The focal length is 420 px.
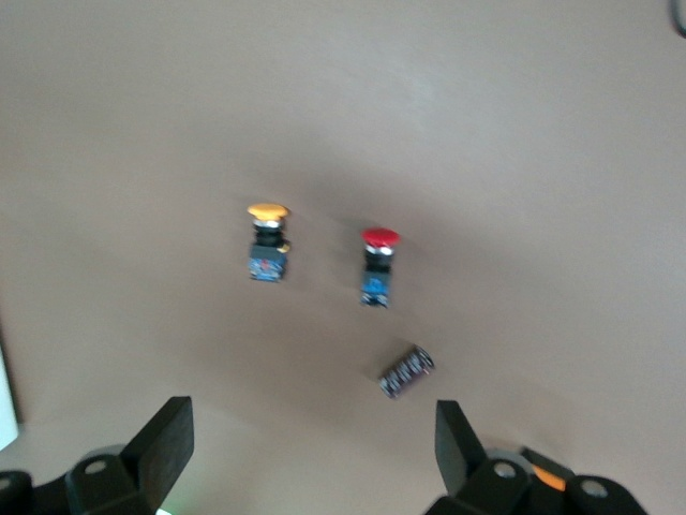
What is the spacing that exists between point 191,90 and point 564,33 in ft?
1.213

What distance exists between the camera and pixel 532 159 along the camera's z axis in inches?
16.17

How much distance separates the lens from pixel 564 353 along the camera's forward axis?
1.515ft

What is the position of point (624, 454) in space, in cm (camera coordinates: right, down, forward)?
(33.0, 23.1, 48.6)

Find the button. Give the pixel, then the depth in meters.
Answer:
(378,263), 0.431 meters

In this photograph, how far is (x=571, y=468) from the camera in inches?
19.69

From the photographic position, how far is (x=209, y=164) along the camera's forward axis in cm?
45.4

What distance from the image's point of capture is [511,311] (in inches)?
17.97

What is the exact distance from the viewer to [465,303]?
46.1cm

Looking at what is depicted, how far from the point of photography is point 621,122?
0.392m

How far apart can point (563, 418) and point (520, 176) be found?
0.290 meters

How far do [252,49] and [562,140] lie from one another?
32.0 centimetres

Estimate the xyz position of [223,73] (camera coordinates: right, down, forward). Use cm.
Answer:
(-12.6, -19.2, 42.6)

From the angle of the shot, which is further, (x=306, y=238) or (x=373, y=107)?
(x=306, y=238)

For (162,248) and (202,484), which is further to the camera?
(202,484)

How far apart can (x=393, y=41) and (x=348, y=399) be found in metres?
0.403

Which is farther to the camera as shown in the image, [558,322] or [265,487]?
[265,487]

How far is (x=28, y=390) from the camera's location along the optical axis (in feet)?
1.892
